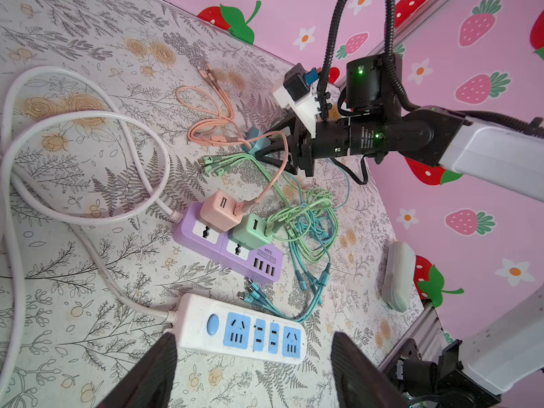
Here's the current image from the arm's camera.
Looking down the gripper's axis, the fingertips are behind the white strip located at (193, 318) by 0.115 metres.
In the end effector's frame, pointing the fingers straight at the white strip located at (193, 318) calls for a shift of 0.066 metres left and 0.119 metres down.
